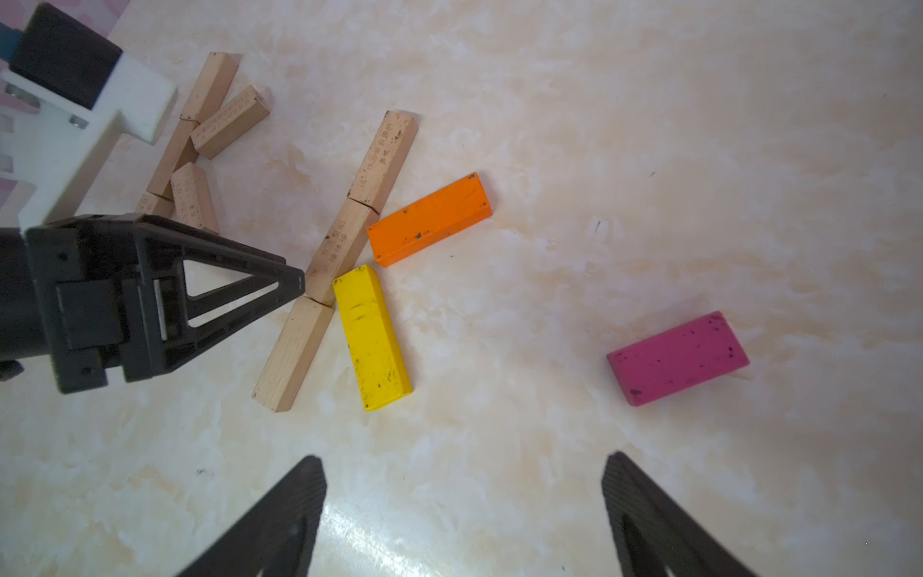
The orange block at (x=443, y=213) has a width of 0.032 m.
To fit around the yellow block at (x=382, y=377), the fingers should spread 0.033 m.
Of the magenta block at (x=693, y=353) and the yellow block at (x=382, y=377), the camera is farther from the yellow block.
